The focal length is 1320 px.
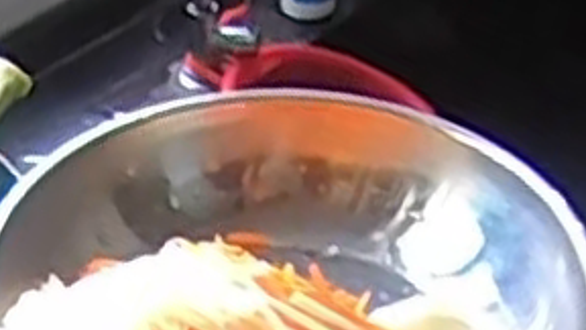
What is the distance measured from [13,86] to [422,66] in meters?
0.545

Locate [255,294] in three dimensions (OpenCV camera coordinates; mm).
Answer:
(-18, 60, 623)

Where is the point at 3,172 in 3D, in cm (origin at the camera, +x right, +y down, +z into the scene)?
(-17.6, 0.5, 79.7)

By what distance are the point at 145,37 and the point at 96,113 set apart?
10.2cm

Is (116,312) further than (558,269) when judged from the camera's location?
No

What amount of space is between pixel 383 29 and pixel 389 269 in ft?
1.735

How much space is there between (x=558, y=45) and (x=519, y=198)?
0.561 meters

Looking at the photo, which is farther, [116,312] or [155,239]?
[155,239]

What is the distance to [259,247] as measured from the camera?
79.8 centimetres

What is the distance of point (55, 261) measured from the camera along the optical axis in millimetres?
723

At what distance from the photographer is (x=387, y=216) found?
0.770 metres

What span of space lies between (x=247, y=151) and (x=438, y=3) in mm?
542

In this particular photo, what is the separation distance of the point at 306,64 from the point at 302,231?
20.0 cm

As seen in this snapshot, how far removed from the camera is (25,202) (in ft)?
2.365

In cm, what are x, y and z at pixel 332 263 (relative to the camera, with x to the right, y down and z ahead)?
(2.3, 5.8, 79.1)

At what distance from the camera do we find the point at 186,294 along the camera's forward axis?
61.8 centimetres

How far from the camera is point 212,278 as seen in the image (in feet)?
2.057

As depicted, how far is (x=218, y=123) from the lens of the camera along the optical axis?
30.58 inches

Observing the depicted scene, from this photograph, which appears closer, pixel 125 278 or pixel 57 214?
pixel 125 278

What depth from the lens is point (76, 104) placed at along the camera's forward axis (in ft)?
3.017

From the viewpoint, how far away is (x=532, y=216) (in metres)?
0.728
